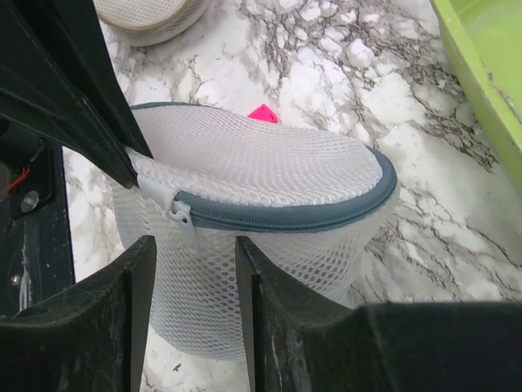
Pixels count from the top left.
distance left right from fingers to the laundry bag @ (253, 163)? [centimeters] 3.0 cm to the right
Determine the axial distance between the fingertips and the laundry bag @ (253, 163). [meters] 0.050 m
